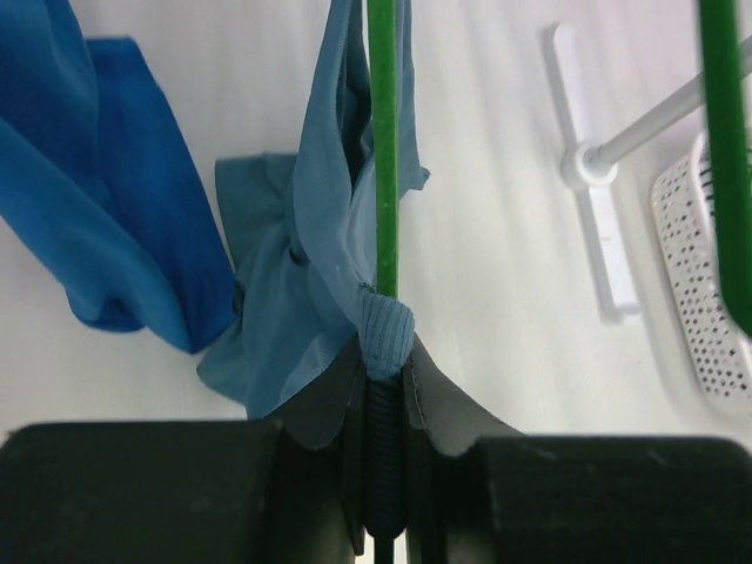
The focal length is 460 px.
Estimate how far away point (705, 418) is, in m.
0.523
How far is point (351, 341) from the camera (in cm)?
12.8
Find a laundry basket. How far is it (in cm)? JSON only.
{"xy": [683, 190], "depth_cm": 49.5}
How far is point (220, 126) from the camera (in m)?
0.453
